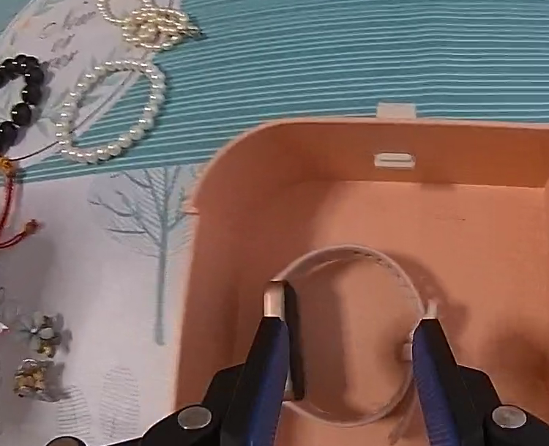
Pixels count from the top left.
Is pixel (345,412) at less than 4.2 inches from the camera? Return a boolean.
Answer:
false
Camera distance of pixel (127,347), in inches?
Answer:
7.6 inches
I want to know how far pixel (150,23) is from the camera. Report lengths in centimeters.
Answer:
25.5 centimeters
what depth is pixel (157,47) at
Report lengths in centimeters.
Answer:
24.8 centimeters
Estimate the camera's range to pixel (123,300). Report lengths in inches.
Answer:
7.9 inches
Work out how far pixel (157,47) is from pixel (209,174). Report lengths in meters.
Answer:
0.141 meters
